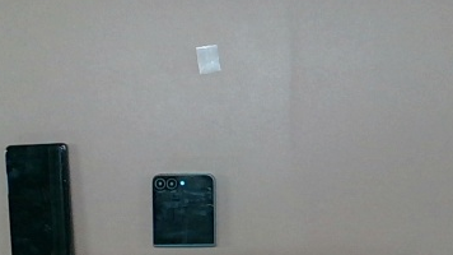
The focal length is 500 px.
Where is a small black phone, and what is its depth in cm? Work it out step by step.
Location: (37, 170)
Edges: (9, 213), (70, 209)
Size in pixels = sqrt((70 - 9)^2 + (213 - 209)^2) = 61 px
Real size ≈ 7.4 cm
Distance = focal length * real size / size in pixels = 500 * 7.4 / 61 = 60.7 cm
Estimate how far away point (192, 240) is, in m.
0.573
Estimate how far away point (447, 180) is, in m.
0.560
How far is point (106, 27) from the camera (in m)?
0.553
